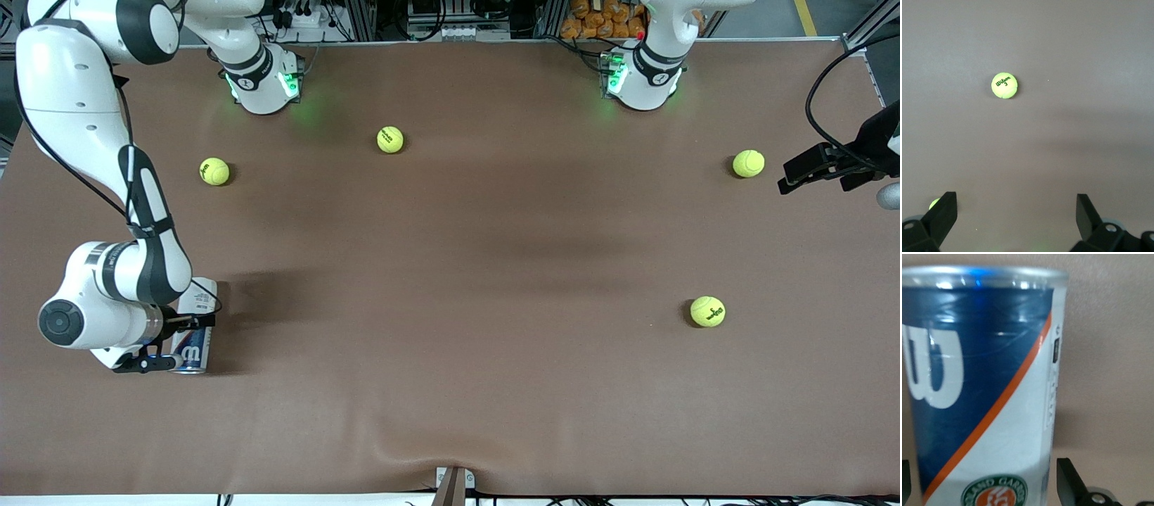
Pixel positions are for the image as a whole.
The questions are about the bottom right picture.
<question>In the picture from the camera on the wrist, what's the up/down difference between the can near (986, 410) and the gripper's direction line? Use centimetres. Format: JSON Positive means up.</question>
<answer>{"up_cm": 5.1}</answer>
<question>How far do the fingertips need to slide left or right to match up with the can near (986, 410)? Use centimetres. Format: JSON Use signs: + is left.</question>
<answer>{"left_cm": -0.4}</answer>
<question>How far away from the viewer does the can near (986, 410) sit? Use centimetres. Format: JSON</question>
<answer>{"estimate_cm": 10.3}</answer>
